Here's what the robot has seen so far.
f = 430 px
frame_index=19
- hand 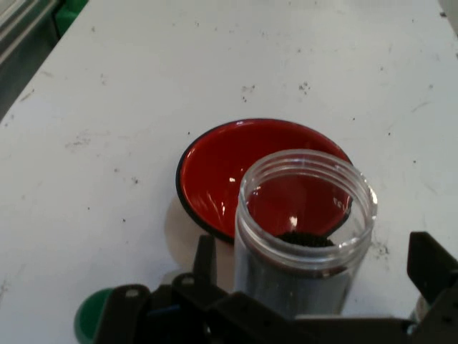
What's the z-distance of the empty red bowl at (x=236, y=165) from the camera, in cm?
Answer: 44 cm
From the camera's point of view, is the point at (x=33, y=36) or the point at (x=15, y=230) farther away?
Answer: the point at (x=33, y=36)
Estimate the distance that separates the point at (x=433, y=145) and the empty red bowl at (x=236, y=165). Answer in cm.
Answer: 23 cm
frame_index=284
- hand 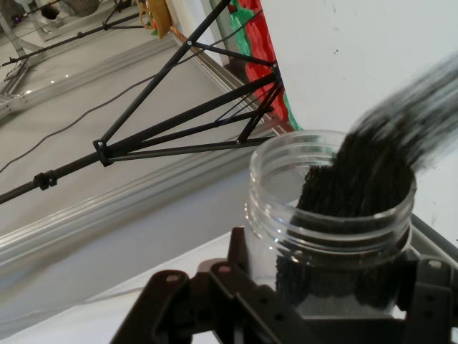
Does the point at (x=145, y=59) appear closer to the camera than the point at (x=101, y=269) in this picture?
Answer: nope
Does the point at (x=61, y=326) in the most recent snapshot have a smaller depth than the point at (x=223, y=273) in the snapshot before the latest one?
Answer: nope
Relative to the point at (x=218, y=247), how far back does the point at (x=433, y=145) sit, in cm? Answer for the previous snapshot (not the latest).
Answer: 10 cm
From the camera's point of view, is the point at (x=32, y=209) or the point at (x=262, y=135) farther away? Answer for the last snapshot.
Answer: the point at (x=32, y=209)
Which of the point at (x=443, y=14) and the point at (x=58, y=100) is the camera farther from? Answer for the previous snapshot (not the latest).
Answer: the point at (x=443, y=14)
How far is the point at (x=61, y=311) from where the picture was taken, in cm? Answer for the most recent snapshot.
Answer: 97 cm
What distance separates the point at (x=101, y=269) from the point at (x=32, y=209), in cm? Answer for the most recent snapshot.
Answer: 54 cm
